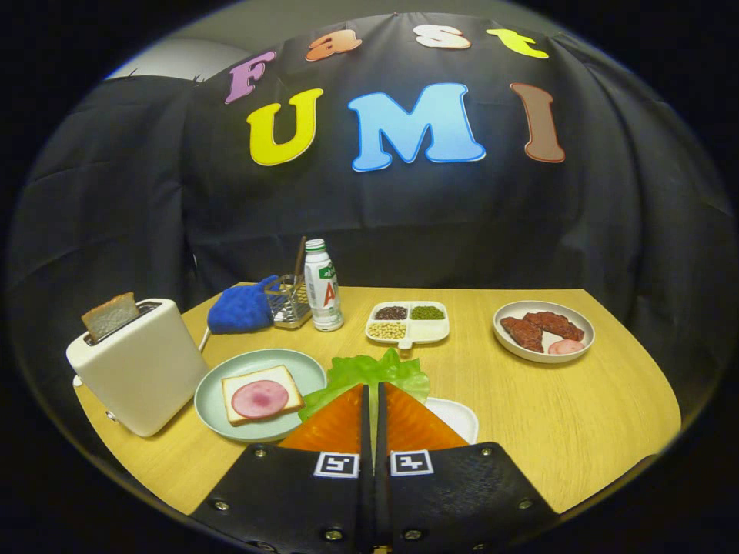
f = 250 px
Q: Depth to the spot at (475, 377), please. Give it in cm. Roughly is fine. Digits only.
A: 32
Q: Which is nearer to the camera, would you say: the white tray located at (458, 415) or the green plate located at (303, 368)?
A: white tray
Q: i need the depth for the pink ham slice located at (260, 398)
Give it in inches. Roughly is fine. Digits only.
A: 11
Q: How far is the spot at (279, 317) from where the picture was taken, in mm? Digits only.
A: 535
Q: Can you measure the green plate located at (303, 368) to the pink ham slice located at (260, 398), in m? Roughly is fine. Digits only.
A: 0.10
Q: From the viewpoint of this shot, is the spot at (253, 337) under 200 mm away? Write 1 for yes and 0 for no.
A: 0
